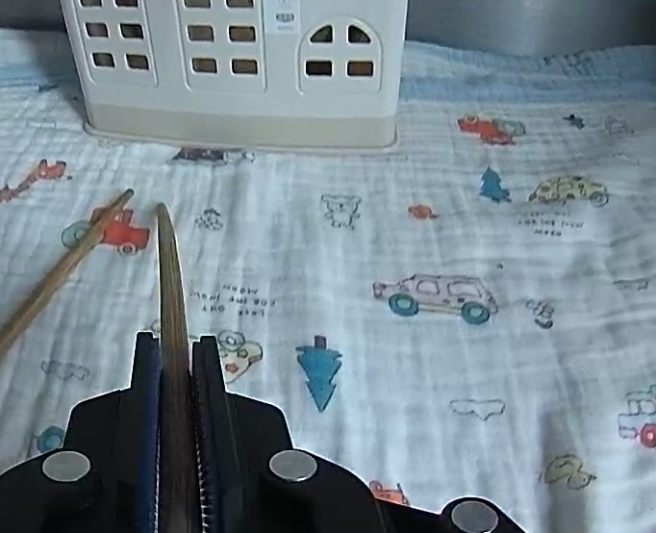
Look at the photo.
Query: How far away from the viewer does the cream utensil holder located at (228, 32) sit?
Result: 28.4 cm or so.
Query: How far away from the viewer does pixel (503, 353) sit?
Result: 24.2 cm or so.
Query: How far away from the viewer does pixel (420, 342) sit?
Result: 24.5 cm or so.
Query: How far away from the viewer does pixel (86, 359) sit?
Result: 22.4 cm or so.
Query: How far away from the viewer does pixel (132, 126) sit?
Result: 33.2 cm or so.
